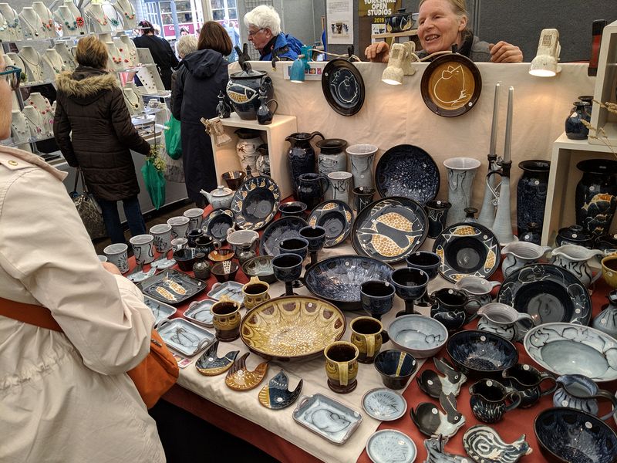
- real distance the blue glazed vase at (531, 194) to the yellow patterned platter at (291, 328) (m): 0.82
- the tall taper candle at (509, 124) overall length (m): 0.22
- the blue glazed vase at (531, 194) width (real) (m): 0.09
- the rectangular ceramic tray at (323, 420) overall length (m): 0.14
